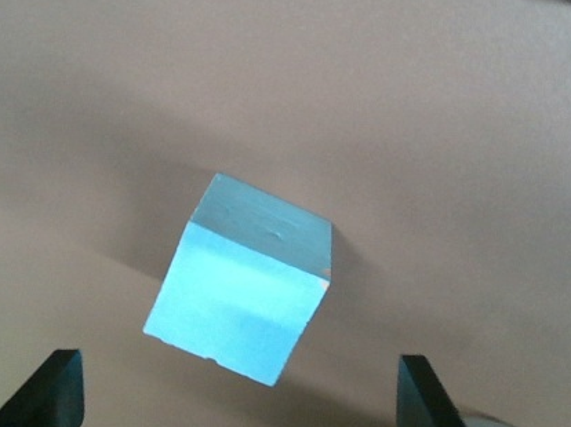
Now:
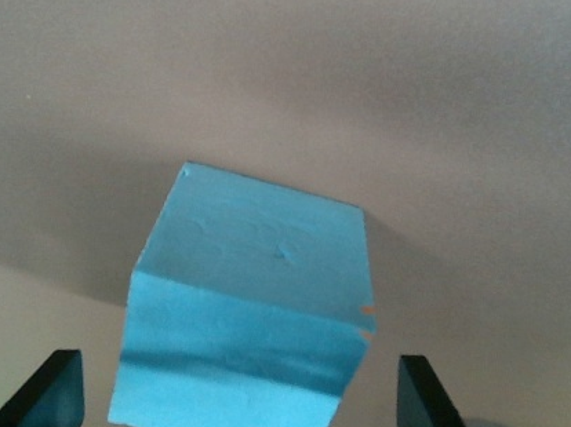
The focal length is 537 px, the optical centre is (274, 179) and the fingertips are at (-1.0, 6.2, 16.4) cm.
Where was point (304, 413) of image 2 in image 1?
[276, 340]
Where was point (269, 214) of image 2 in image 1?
[271, 212]
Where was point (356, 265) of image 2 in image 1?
[322, 249]
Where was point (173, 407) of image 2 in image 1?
[190, 325]
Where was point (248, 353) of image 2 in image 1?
[246, 290]
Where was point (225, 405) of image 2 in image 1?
[225, 328]
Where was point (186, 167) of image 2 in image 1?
[218, 175]
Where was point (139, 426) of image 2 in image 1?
[164, 338]
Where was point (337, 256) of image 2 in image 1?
[311, 242]
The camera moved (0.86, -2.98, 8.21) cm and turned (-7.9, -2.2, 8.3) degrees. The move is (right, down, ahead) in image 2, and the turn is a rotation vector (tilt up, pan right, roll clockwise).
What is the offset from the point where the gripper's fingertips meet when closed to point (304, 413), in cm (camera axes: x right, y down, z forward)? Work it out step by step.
Same point in image 1: (276, 340)
Lens distortion: small
With the camera's turn undone = (276, 340) rotated by (7.9, 2.2, -8.3) degrees = (314, 259)
Shift in y = 259 − 413 = -154 px
Pixels from centre = 259 − 179 = 80 px
Depth = (focal length × move down − pixels from centre × move ahead) / shift = (537 × (-2.98) − 80 × 8.21) / (-154) = (-1600.26 − 656.8) / (-154) = -2257.06 / (-154) = 14.7 cm
Right of the camera = (x − centre x) × depth / focal length = (304 − 274) × 14.7 / 537 = 0.8 cm
Down from the camera = (y − centre y) × depth / focal length = (413 − 179) × 14.7 / 537 = 6.4 cm
From the fingertips = (right, down, depth) − fingertips = (0.8, 6.4, 14.7) − (-1.0, 6.2, 16.4) = (1.8, 0.2, -1.7) cm
Between the fingers? yes
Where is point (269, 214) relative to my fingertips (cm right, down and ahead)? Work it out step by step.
Same point in image 1: (271, 212)
Lens distortion: small
With the camera's turn undone = (271, 212) rotated by (7.9, 2.2, -8.3) degrees = (291, 137)
Shift in y = 137 − 214 = -77 px
Pixels from centre = 137 − 179 = -42 px
Depth = (focal length × move down − pixels from centre × move ahead) / shift = (537 × (-2.98) − (-42) × 8.21) / (-77) = (-1600.26 − (-344.82)) / (-77) = -1255.44 / (-77) = 16.3 cm
Right of the camera = (x − centre x) × depth / focal length = (269 − 274) × 16.3 / 537 = -0.2 cm
Down from the camera = (y − centre y) × depth / focal length = (214 − 179) × 16.3 / 537 = 1.1 cm
From the fingertips = (right, down, depth) − fingertips = (-0.2, 1.1, 16.3) − (-1.0, 6.2, 16.4) = (0.8, -5.1, -0.1) cm
Between the fingers? no
